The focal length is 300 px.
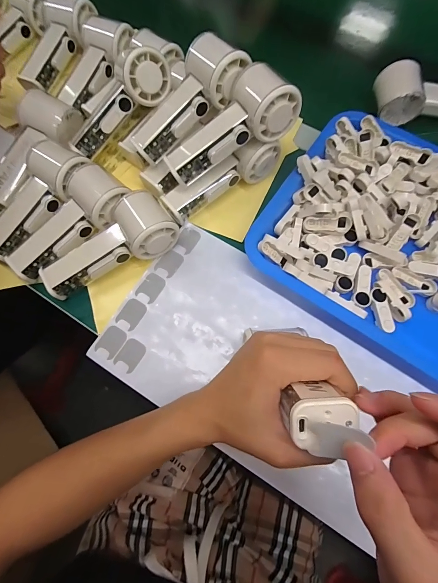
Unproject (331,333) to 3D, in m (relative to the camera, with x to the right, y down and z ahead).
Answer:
(0.123, 0.046, 0.333)

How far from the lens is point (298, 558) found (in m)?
0.401

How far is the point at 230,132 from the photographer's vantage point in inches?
12.76

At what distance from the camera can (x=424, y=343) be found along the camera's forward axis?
0.323m

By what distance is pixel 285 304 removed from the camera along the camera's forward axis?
34.5 cm

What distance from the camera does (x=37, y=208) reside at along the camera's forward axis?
1.152ft

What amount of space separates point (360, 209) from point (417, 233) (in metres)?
0.086

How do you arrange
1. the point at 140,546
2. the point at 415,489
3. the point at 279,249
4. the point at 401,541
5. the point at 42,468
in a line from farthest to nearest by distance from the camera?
the point at 140,546
the point at 279,249
the point at 42,468
the point at 415,489
the point at 401,541

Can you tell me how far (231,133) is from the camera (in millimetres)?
324

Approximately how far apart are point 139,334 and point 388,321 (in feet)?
0.882

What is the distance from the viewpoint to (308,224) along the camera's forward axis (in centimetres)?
35.2

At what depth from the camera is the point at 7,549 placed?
22.1 cm

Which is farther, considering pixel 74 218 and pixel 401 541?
pixel 74 218

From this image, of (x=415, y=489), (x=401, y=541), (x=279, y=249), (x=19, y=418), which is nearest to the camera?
(x=401, y=541)

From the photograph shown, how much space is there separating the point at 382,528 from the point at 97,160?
46.1 cm

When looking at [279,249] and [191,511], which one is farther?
[191,511]

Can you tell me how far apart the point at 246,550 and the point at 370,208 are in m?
0.457

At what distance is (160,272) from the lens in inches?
13.96

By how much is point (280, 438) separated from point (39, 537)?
0.663 feet

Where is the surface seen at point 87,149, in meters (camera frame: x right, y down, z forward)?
(-0.166, -0.180, 0.385)

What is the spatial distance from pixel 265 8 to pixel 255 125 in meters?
1.256

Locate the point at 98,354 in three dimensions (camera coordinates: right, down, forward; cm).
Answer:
(-13.0, 6.8, 32.8)

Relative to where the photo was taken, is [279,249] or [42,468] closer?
[42,468]
